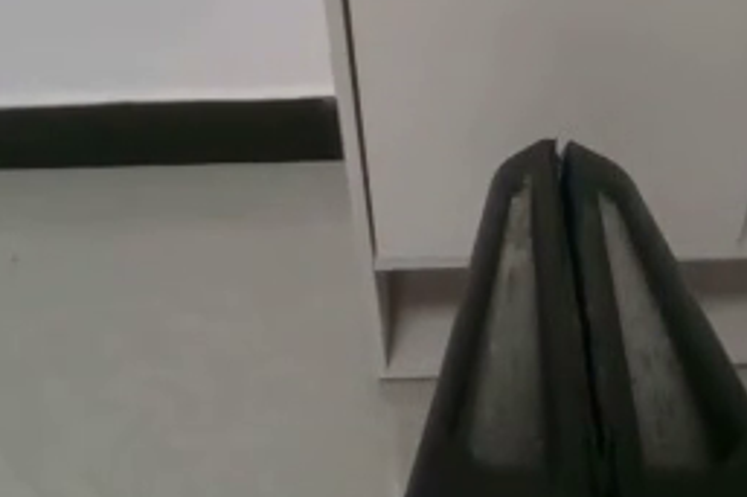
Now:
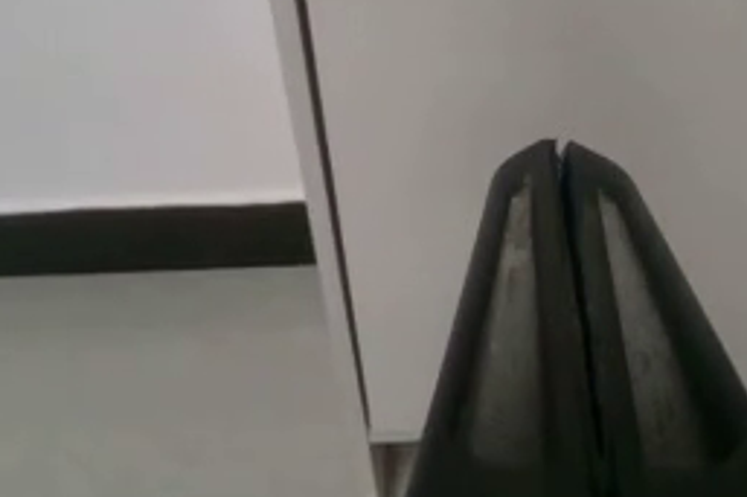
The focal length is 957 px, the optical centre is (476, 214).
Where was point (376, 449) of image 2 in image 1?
[381, 276]
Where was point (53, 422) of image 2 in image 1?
[98, 285]
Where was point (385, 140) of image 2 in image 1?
out of view
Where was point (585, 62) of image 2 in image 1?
out of view
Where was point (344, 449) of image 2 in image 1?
[356, 306]
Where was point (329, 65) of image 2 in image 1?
out of view
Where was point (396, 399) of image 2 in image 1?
[406, 218]
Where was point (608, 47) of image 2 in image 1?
out of view
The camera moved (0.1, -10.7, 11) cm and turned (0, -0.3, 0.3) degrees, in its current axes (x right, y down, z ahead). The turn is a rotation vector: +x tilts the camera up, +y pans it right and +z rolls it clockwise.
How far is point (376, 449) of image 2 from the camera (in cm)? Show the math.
Match in image 1: (381, 276)
Lens distortion: small
With the camera's turn undone = (381, 276) rotated by (0, 0.3, -0.3) degrees = (386, 276)
Disparity in y = 276 - 449 = -173 px
Pixels from centre = 276 - 214 = 62 px
Depth = (focal length * move down - pixels from centre * move ahead) / disparity = (957 * (-10.7) - 62 * 11) / (-173) = (-10239.9 - 682) / (-173) = -10921.9 / (-173) = 63.1 cm
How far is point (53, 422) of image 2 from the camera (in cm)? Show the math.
Match in image 1: (98, 285)
Lens distortion: small
With the camera's turn undone = (98, 285) rotated by (0, 0.3, -0.3) degrees = (104, 287)
Disparity in y = 287 - 422 = -135 px
Pixels from centre = 287 - 214 = 73 px
Depth = (focal length * move down - pixels from centre * move ahead) / disparity = (957 * (-10.7) - 73 * 11) / (-135) = (-10239.9 - 803) / (-135) = -11042.9 / (-135) = 81.8 cm
